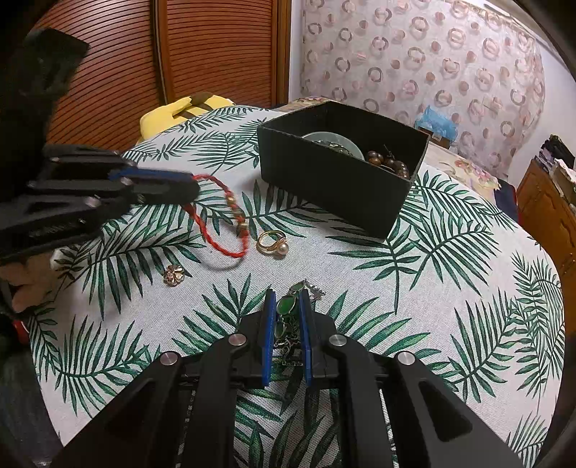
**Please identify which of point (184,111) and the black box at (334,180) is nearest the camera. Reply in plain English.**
Closer: the black box at (334,180)

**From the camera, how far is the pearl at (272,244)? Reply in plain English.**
Roughly 15.8 cm from the viewpoint.

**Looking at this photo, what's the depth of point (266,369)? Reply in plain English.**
Looks like 6.9 cm.

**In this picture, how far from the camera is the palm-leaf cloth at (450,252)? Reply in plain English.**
15.3 cm, roughly.

